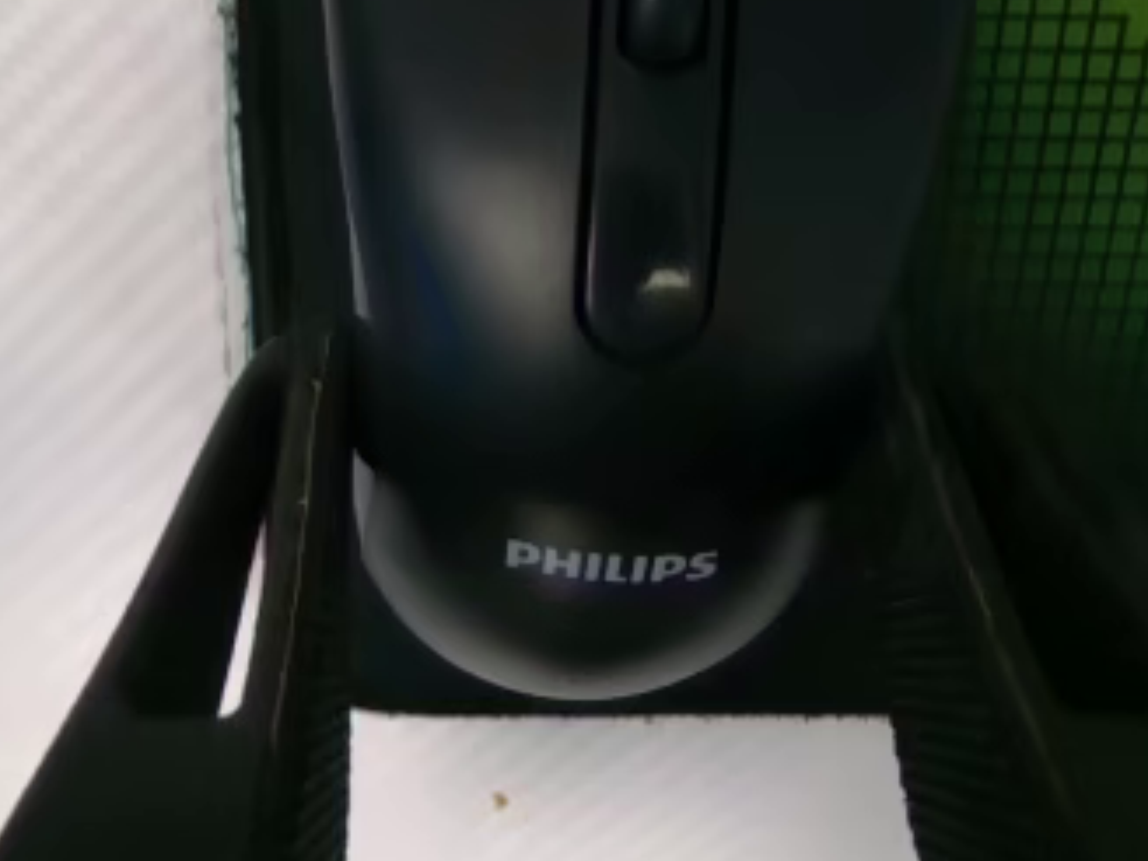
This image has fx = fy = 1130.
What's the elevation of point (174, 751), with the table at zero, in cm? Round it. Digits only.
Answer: 8
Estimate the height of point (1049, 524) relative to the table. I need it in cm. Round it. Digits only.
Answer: 6
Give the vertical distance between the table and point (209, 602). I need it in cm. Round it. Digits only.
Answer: 6
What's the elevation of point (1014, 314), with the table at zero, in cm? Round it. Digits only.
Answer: 0
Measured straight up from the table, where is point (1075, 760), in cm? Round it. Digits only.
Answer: 8
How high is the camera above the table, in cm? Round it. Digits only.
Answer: 14
